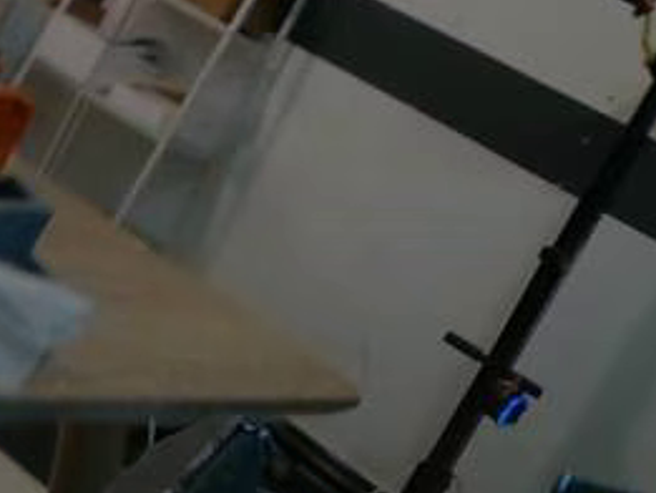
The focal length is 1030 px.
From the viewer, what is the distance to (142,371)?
633mm

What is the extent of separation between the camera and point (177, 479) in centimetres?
8.9

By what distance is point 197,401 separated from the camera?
63.9 cm

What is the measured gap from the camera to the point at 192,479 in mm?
89

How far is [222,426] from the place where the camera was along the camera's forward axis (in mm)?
102

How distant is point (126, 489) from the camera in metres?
0.089

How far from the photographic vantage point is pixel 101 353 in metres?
0.631

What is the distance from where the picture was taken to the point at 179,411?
63.0 centimetres
